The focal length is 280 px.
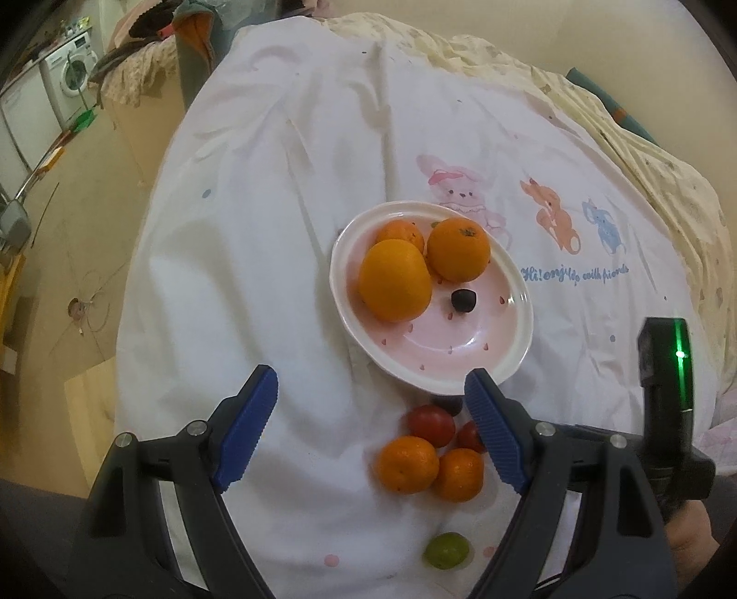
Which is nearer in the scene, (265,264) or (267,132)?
(265,264)

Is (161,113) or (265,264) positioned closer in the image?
(265,264)

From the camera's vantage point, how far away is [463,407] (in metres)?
0.218

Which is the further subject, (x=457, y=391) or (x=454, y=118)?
(x=454, y=118)

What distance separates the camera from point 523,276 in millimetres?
288

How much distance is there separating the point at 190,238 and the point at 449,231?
0.226m

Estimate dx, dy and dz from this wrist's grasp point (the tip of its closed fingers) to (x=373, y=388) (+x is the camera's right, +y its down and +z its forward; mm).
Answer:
(2, 33, 72)

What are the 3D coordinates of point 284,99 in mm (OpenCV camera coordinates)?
(-123, -280, 320)

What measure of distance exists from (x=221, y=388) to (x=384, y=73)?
1.629ft

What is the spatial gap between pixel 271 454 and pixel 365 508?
0.248 feet

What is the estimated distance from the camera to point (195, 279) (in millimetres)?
189

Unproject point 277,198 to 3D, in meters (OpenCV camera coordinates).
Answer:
(-0.089, -0.092, 0.247)

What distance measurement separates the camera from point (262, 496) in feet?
0.459

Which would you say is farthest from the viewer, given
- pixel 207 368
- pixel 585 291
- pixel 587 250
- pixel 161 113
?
pixel 161 113

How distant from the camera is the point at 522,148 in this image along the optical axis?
420 millimetres

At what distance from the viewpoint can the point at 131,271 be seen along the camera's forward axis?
202mm

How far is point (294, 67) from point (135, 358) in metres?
0.509

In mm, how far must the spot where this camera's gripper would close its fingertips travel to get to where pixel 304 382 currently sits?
76

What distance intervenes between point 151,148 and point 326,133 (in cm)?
63.9

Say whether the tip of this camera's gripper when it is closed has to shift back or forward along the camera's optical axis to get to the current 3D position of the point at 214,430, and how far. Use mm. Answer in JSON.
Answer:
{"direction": "back", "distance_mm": 63}

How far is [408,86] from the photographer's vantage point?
0.425m

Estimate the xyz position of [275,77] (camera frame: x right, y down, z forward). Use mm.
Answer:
(-145, -333, 320)

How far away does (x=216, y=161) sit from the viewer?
0.745 ft

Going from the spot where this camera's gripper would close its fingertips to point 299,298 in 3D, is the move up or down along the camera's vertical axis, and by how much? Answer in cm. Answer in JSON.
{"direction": "up", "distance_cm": 3.3}

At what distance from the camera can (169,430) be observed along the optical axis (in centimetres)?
13.7

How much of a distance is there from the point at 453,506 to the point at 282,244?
25.7 cm

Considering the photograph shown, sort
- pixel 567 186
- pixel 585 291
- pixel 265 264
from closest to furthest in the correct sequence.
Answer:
pixel 265 264 → pixel 585 291 → pixel 567 186
